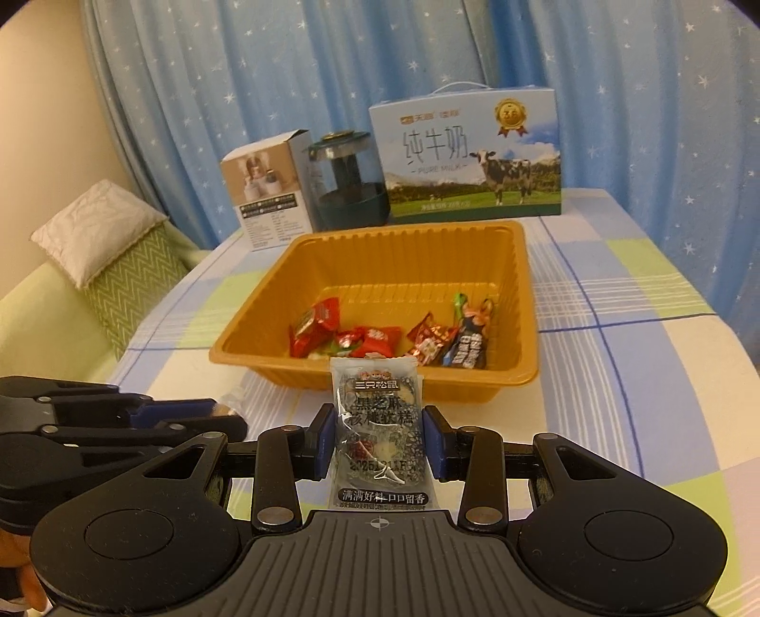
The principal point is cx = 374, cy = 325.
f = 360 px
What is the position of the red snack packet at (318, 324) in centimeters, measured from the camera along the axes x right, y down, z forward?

(-5.9, -0.3, 34.6)

